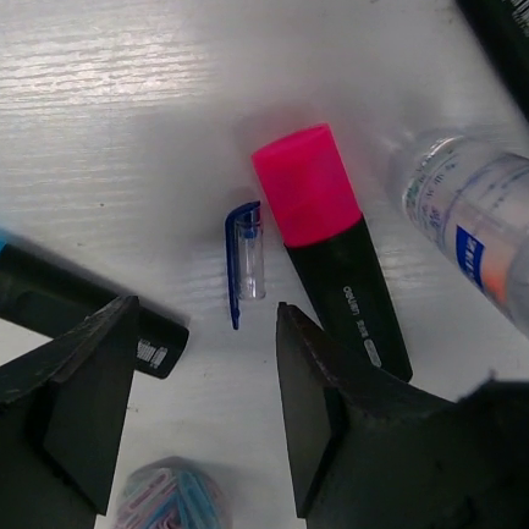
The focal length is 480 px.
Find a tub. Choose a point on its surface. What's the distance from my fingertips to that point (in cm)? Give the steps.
Where the fingertips would meet: pixel (204, 311), depth ≈ 14.9 cm
Tub: pixel (169, 516), depth ≈ 19.3 cm
Forward = object depth - fingertip depth = 19.3 - 14.9 = 4.4 cm
Right of the fingertips ≈ -1.6 cm
Down from the fingertips ≈ 8.8 cm
Distance = √(forward² + right² + down²) = √(4.4² + (-1.6)² + 8.8²) = 10.0 cm
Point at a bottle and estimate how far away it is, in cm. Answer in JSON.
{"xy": [499, 235], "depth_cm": 9.6}
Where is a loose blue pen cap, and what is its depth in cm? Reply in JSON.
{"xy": [246, 263], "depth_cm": 17.4}
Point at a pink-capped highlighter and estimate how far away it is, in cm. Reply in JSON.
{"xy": [328, 247], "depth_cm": 15.4}
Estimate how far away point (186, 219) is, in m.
0.17
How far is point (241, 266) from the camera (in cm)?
17.5
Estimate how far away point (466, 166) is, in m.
0.12
